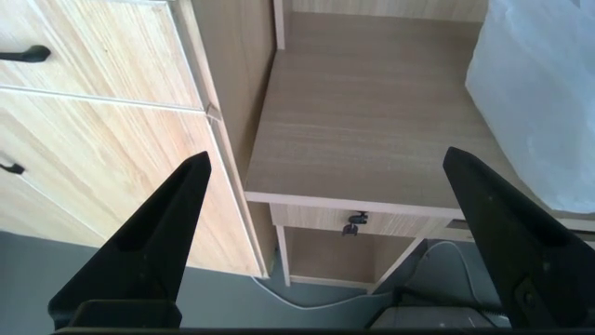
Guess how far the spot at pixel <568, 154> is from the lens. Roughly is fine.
Around 364 mm.
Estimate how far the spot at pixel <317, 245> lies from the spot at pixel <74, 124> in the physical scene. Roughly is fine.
Looks like 755 mm.
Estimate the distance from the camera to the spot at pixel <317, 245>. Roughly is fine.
Approximately 1007 mm.
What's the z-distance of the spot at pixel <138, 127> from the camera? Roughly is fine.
Estimated at 411 mm.
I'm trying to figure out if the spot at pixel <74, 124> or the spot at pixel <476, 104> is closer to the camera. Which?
The spot at pixel <74, 124> is closer to the camera.
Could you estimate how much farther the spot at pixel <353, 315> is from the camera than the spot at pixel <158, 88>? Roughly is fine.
The spot at pixel <353, 315> sits 658 mm further back.
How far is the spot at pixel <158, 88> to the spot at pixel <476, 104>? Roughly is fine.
roughly 476 mm
